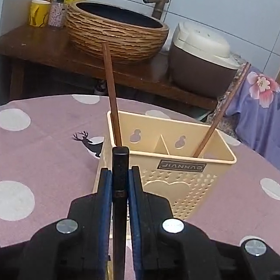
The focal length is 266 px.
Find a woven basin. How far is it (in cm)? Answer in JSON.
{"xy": [118, 31], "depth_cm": 80.2}
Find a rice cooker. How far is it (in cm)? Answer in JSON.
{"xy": [201, 66], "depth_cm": 77.1}
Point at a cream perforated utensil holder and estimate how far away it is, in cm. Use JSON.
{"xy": [165, 176], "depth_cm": 26.4}
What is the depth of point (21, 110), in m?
0.517
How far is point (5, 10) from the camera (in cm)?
84.2
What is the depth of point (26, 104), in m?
0.541
